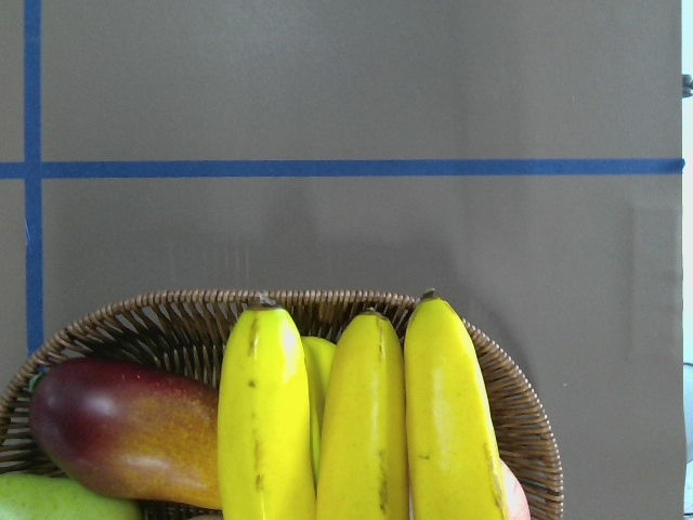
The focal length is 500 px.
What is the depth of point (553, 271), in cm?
31.6
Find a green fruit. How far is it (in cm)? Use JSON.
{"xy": [29, 497], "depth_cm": 24.4}
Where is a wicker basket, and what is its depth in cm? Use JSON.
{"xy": [174, 330], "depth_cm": 28.7}
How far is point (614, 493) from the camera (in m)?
0.32
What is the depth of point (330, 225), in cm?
31.0
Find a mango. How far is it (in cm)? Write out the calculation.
Location: (128, 428)
Endpoints: (119, 497), (136, 363)
Apparent size = √((136 − 119)² + (497 − 363)²) = 135 px
True size ≈ 6.6 cm
Depth = focal length × true size / apparent size = 500 × 6.6 / 135 = 24.4 cm
